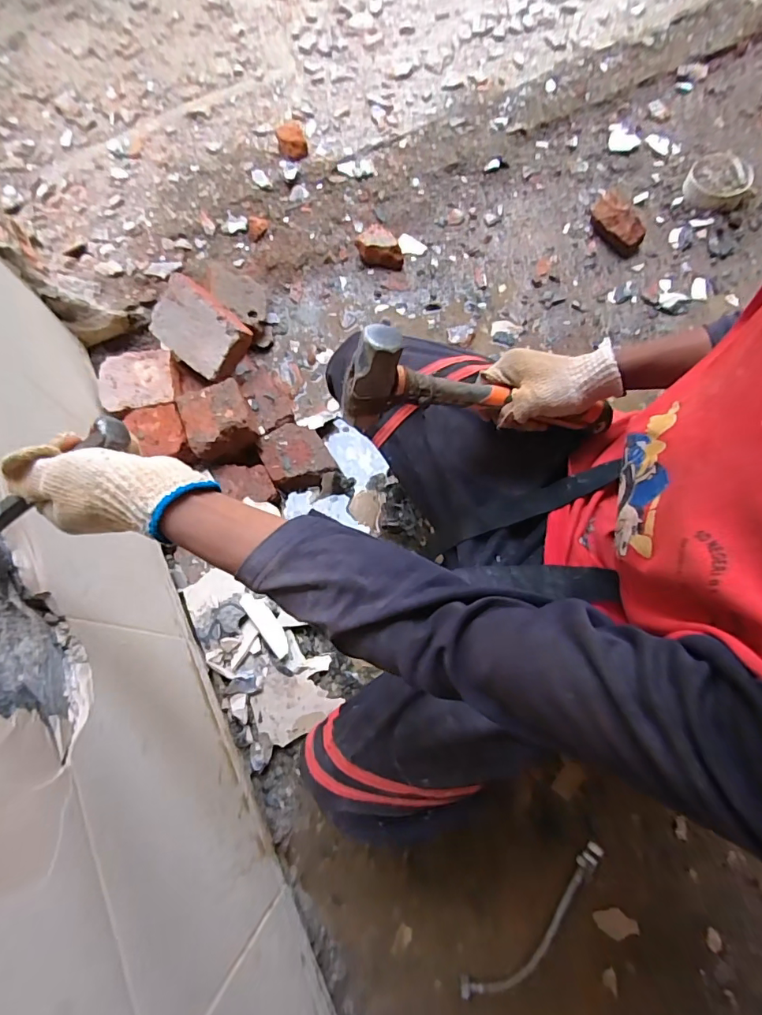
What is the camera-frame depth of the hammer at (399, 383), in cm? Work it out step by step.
Opposite edges: (358, 336), (609, 424)
Actual size parallel to the image plane ≈ 26.5 cm
Size in pixels = √((609 - 358)² + (424 - 336)²) = 266 px
Focal length ≈ 480 px
Depth = focal length × actual size / size in pixels = 480 × 26.5 / 266 = 47.8 cm
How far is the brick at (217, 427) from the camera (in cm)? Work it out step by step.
Opposite edges: (212, 384), (239, 462)
Actual size parallel to the image plane ≈ 13.8 cm
Size in pixels = √((239 - 212)² + (462 - 384)²) = 83 px
Depth = focal length × actual size / size in pixels = 480 × 13.8 / 83 = 79.8 cm
